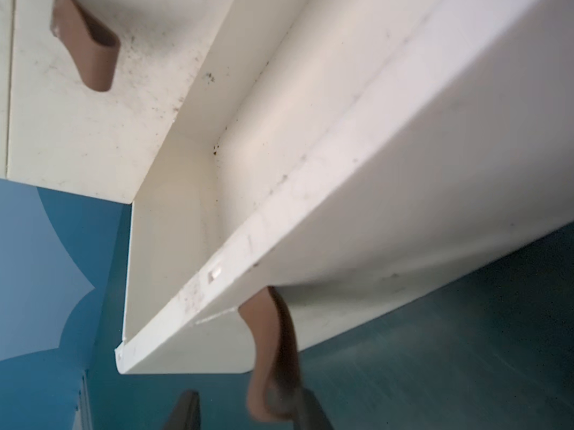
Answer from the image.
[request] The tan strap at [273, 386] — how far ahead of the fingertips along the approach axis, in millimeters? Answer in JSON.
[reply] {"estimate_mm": 7}
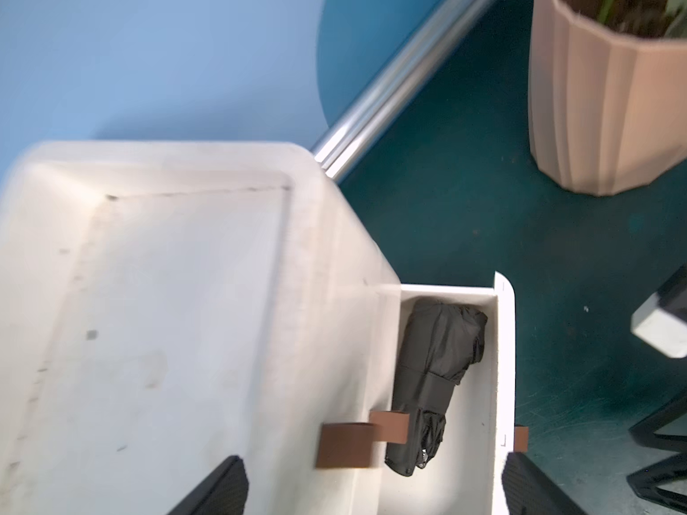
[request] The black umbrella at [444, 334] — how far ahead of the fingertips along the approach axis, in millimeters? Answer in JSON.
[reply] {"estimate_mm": 169}
